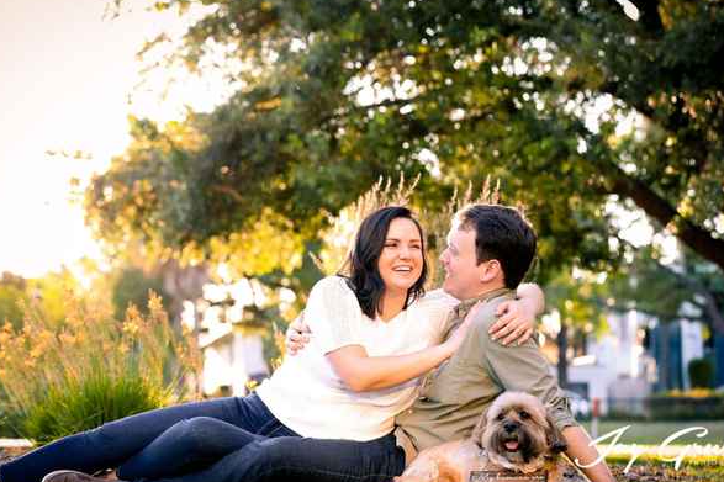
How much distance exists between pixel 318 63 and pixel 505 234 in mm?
9337

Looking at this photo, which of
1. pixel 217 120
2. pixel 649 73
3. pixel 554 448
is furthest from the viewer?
pixel 217 120

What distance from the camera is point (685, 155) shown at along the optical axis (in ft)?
51.8

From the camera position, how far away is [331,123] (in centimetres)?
1631

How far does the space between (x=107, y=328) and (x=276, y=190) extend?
278 inches

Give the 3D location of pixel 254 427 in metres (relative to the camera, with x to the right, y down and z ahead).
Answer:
(-0.55, 0.95, 6.56)

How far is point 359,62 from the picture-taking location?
16.0m

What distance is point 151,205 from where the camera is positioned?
717 inches

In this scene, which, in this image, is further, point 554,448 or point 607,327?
point 607,327

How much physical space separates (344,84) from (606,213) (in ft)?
23.0

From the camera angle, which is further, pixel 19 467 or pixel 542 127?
pixel 542 127

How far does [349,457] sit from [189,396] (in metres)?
5.09

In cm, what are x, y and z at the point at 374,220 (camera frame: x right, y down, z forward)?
(6, -10, 641)

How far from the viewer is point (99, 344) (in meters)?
11.1

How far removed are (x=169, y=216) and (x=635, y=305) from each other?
28.3 meters

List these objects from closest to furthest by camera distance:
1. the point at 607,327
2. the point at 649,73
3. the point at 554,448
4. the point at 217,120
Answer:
the point at 554,448 < the point at 649,73 < the point at 217,120 < the point at 607,327

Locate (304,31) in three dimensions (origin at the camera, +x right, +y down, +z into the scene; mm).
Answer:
(-712, -2573, 15836)

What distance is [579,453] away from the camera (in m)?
5.86

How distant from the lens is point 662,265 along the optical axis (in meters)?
38.7

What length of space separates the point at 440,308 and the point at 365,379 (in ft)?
1.99

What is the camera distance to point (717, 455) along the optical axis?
1189cm

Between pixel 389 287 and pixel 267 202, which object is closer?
pixel 389 287

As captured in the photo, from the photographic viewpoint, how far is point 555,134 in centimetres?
1446
